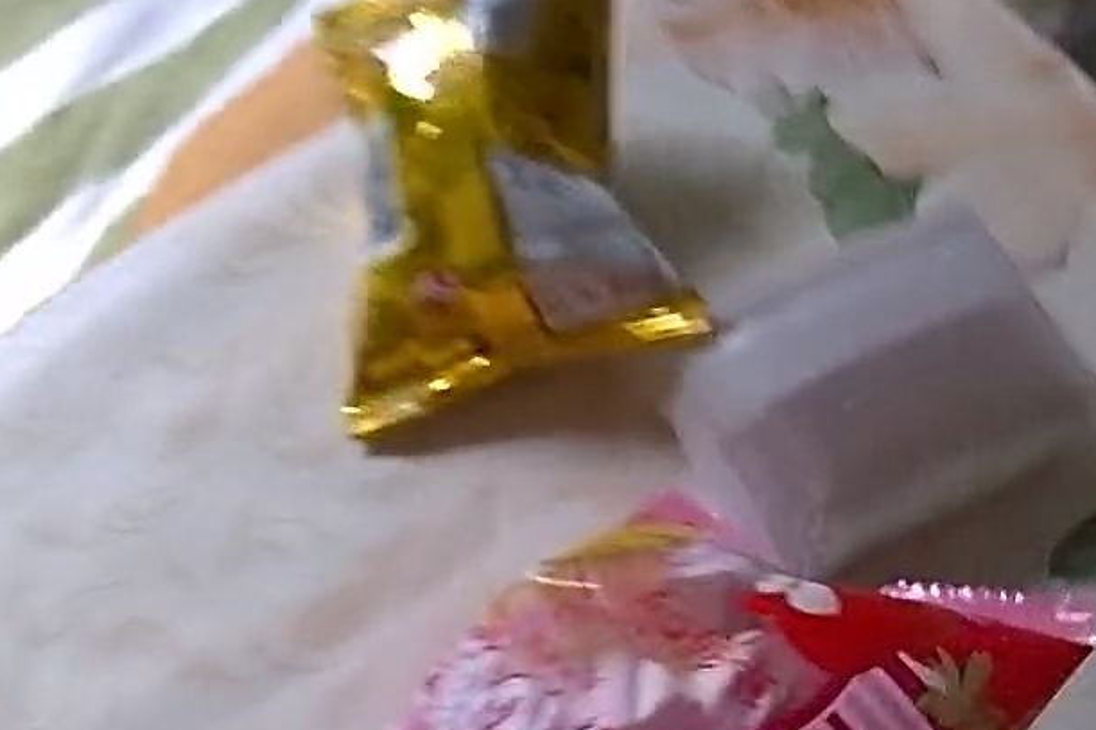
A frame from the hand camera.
To place the pale translucent wrapped snack at the gold packet, the robot would have to move it horizontally to the left in the image.
Vertical direction in the photo, the gold packet to the pale translucent wrapped snack: down.
